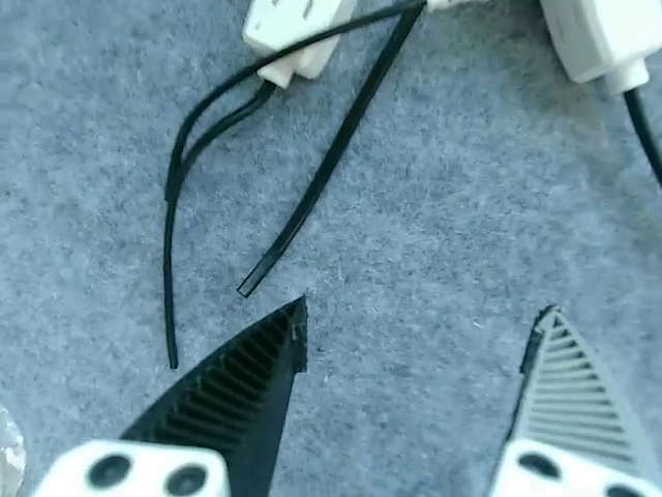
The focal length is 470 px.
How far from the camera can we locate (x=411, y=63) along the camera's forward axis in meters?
0.166

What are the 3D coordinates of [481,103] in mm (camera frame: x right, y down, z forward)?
(52, -51, 162)

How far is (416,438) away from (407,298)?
0.052 meters

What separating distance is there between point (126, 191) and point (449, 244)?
0.424 ft

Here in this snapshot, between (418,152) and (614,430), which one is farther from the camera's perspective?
(418,152)

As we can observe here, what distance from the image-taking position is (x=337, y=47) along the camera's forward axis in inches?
6.71

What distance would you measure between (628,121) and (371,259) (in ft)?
0.316

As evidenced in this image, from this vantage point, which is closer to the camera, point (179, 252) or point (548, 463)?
point (548, 463)

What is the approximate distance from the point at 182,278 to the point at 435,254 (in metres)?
0.099

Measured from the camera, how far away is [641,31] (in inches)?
5.04

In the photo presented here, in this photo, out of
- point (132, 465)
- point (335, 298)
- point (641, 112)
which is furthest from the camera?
point (335, 298)

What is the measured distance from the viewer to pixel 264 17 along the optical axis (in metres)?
0.156

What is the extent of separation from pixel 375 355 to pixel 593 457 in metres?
0.096

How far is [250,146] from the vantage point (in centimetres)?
17.9

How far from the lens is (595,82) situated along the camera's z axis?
15.5 cm

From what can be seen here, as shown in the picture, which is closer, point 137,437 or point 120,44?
point 137,437

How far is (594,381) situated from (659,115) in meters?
0.103

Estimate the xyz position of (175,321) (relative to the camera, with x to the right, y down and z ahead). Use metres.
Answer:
(-0.063, 0.029, 0.189)

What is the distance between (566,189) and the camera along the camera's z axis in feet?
0.520

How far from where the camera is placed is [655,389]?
0.515ft

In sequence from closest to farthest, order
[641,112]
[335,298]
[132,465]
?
[132,465] < [641,112] < [335,298]

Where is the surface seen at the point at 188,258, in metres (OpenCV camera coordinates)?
(-0.056, 0.003, 0.186)

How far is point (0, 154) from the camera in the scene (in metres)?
0.200
